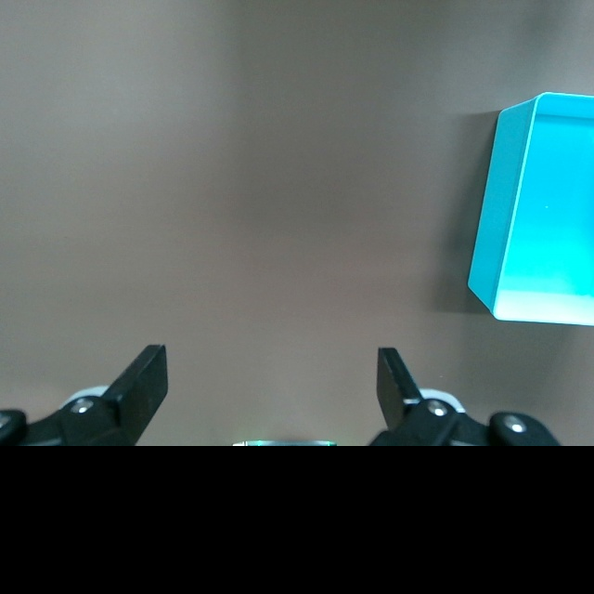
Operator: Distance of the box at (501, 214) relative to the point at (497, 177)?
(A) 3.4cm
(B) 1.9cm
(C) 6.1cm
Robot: C
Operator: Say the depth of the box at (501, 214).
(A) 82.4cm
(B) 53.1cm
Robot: B
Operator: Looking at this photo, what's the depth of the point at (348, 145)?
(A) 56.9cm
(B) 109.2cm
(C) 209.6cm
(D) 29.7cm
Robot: A
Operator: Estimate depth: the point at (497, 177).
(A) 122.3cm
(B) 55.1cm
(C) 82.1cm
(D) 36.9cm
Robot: B
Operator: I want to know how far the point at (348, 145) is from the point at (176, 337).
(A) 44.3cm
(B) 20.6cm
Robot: A
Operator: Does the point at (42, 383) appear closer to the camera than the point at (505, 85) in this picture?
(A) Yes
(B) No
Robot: B
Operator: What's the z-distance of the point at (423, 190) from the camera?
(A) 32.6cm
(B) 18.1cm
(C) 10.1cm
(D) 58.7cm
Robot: D
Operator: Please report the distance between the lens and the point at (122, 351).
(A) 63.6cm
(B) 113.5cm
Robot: A
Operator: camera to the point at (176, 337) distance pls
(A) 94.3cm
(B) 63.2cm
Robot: B
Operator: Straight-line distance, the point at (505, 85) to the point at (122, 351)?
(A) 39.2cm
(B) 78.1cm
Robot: B
